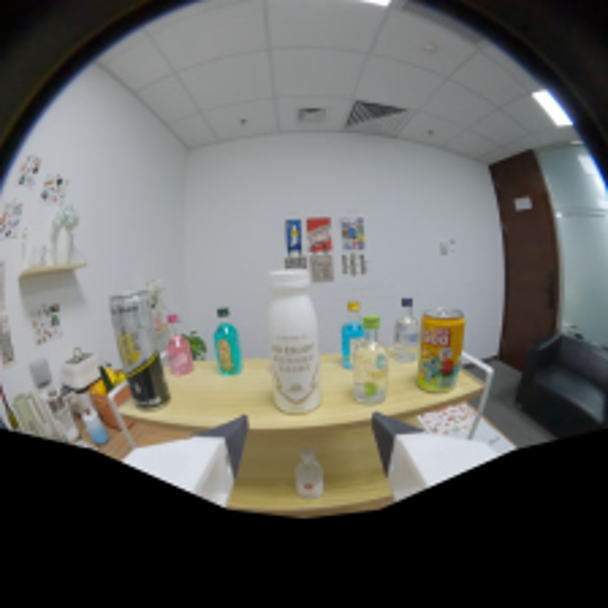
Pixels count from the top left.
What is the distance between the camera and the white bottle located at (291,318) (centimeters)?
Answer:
22.1cm, roughly.
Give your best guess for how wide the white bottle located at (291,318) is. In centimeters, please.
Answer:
Somewhere near 4.5cm.
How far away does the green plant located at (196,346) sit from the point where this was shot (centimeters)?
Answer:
Its depth is about 140.9cm.
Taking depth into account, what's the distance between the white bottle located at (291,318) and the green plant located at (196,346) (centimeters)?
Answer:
139.1cm
